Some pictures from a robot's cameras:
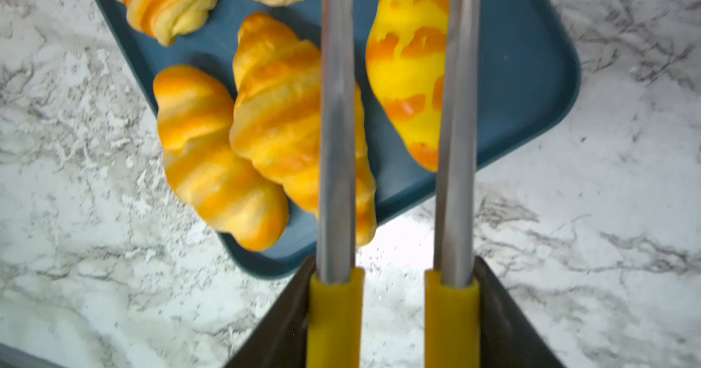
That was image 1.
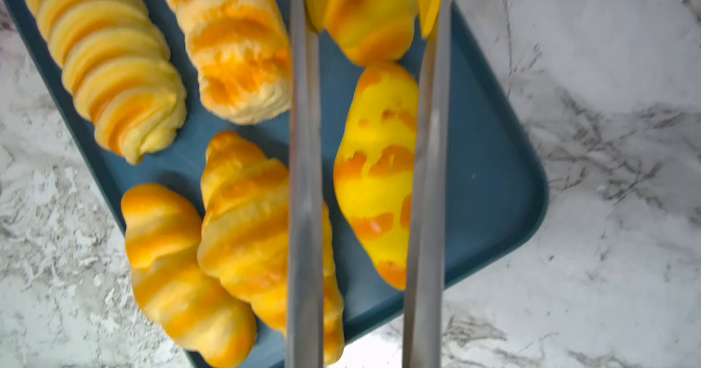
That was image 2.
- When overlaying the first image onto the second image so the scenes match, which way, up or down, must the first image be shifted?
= down
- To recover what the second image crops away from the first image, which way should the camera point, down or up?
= down
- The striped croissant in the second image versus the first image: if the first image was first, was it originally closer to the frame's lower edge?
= no
